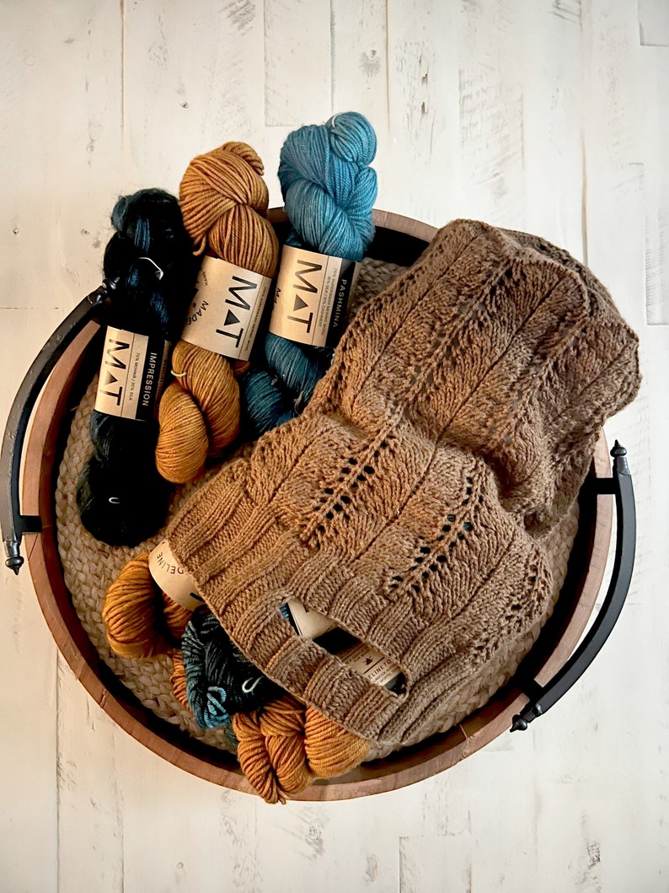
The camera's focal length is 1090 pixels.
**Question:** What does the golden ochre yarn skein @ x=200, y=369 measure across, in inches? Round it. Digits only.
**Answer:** 3

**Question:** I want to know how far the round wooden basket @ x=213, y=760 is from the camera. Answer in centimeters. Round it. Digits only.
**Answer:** 83

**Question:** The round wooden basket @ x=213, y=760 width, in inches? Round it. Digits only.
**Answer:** 17

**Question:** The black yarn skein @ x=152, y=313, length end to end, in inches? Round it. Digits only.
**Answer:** 10

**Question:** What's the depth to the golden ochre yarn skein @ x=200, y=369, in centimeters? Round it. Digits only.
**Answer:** 76

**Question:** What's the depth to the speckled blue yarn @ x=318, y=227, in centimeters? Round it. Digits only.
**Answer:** 75

